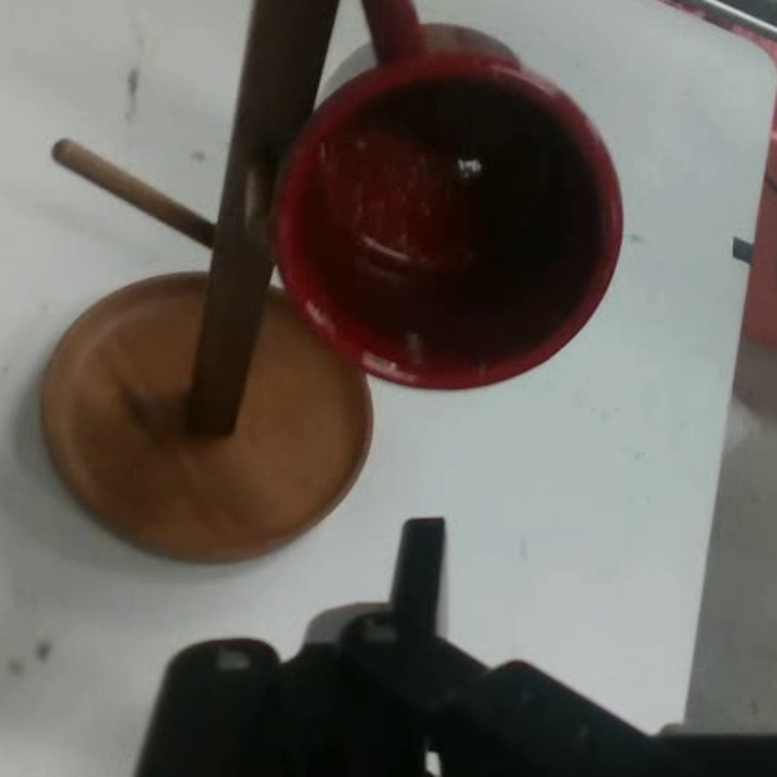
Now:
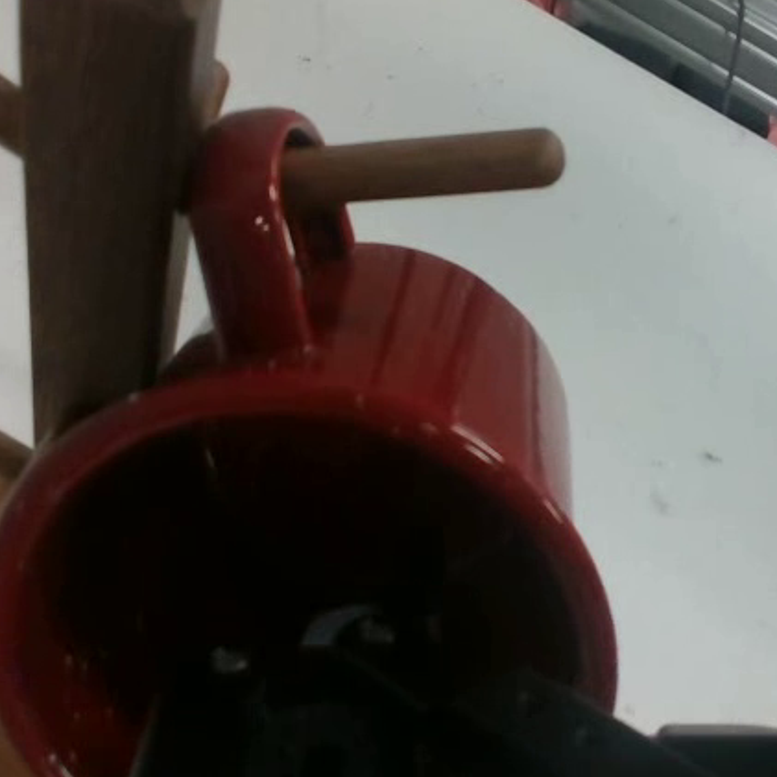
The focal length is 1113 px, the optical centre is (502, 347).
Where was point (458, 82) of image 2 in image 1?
out of view
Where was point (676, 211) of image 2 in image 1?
[578, 58]
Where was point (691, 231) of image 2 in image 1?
[592, 72]
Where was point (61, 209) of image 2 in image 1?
[282, 0]
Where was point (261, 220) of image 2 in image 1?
out of view
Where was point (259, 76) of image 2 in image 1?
out of view
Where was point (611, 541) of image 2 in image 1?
hidden
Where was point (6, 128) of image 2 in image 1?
out of view
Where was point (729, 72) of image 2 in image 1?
out of view
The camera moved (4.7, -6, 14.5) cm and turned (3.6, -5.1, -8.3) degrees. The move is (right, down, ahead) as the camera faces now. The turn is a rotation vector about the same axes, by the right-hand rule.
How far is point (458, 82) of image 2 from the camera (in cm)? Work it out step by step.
Match in image 1: out of view, so can't triangulate
Depth ≈ 63.0 cm
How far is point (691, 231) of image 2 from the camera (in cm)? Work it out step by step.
Match in image 1: (592, 72)
Lens distortion: small
Without the rotation = (592, 72) rotated by (-3.6, 5.1, 8.3) degrees = (724, 165)
Parallax in y = 165 − 231 = -66 px
Pixels from centre = 165 − 347 = -182 px
Depth = (focal length × move down − pixels from centre × move ahead) / parallax = (1113 × (-6) − (-182) × 14.5) / (-66) = (-6678 − (-2639)) / (-66) = -4039 / (-66) = 61.2 cm
